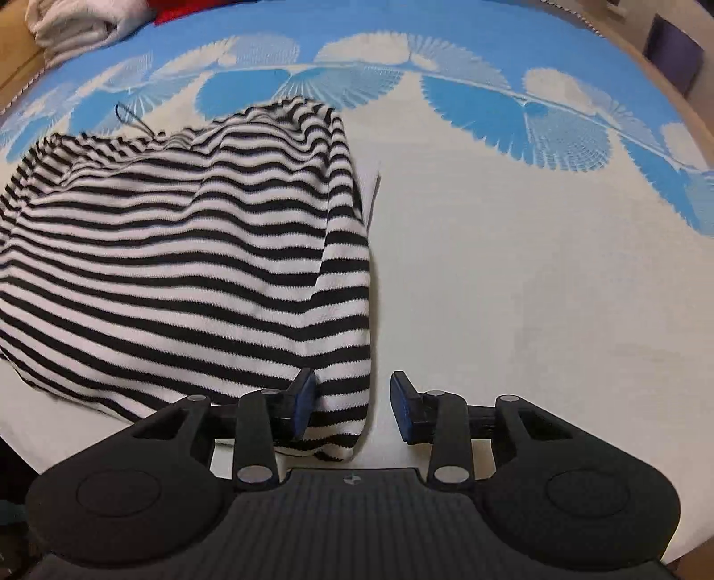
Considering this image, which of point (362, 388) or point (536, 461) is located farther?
point (362, 388)

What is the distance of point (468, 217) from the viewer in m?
0.257

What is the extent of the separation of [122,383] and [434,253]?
236 millimetres

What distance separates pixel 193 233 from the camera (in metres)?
0.204

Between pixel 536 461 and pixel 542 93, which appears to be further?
pixel 542 93

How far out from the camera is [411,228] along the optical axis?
0.824 feet

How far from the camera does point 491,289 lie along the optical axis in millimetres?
229

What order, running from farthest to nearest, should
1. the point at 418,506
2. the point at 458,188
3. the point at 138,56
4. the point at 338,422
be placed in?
the point at 138,56
the point at 458,188
the point at 338,422
the point at 418,506

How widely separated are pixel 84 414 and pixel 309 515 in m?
0.236

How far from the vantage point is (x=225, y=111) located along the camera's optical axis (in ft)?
1.091

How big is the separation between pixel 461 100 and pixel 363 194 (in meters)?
0.206

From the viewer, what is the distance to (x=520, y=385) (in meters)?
0.199

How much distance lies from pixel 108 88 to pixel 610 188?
83.0 cm

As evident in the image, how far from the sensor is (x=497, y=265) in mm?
238

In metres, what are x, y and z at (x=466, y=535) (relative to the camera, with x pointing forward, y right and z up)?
(0.041, 0.017, -0.037)

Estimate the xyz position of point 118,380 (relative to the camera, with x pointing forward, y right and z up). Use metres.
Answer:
(0.170, -0.153, -0.051)

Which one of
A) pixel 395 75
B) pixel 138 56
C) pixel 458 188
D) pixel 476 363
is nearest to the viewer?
pixel 476 363

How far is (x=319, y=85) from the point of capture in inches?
13.69

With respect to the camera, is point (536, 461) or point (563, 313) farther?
point (563, 313)

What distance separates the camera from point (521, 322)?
21.8cm

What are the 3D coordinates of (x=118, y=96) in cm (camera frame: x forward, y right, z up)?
(38.7, -41.4, 35.7)

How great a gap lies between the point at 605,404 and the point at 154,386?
0.311 meters

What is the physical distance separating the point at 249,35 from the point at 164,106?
0.826ft
